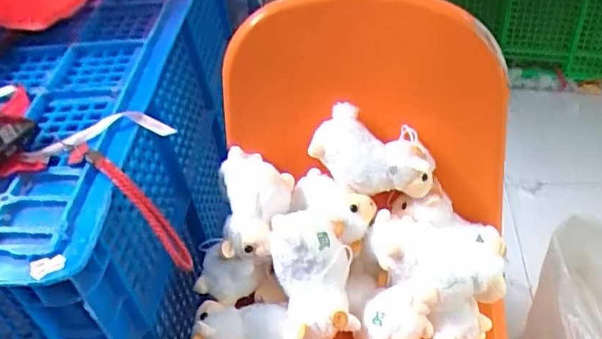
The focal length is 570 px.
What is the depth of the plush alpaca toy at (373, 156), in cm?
58.7
